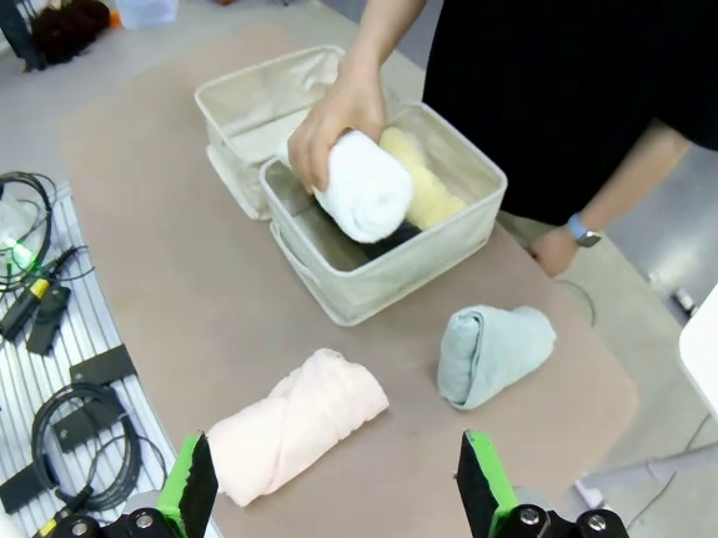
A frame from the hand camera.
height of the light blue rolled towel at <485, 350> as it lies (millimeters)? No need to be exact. 200 millimeters
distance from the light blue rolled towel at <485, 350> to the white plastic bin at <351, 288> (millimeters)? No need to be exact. 173 millimeters
